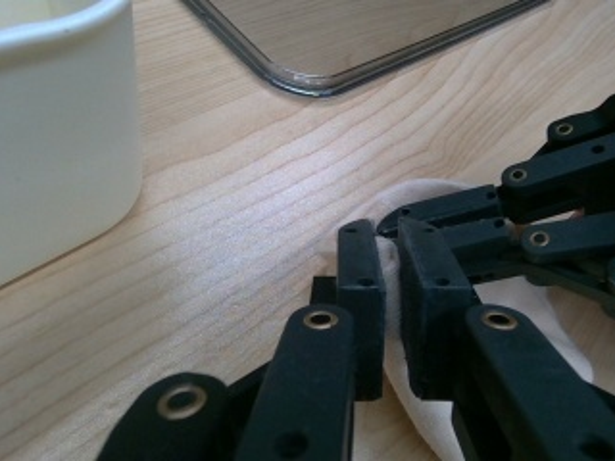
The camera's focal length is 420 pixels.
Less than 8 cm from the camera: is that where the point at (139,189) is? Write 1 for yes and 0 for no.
0
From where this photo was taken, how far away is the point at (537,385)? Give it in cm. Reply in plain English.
5.1 cm.
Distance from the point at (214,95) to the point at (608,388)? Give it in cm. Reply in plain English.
Somewhere around 19.8 cm.
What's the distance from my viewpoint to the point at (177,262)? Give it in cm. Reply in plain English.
14.0 cm from the camera.
